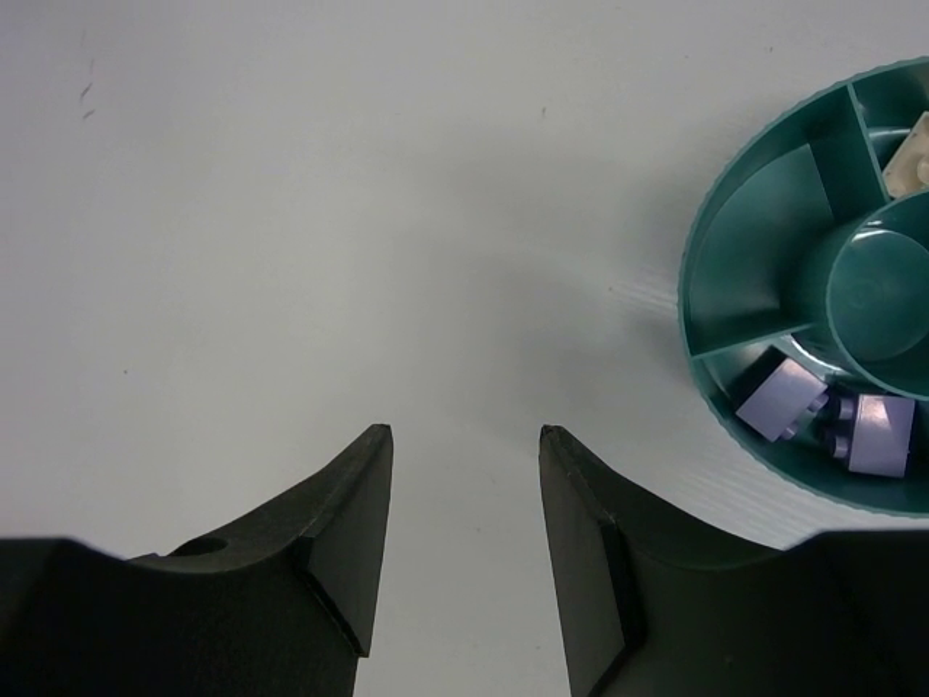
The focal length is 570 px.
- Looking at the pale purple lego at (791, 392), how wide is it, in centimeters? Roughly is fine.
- 2 cm
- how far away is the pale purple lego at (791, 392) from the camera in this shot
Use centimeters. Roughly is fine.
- 23 cm
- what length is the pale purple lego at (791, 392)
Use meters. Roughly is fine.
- 0.03 m
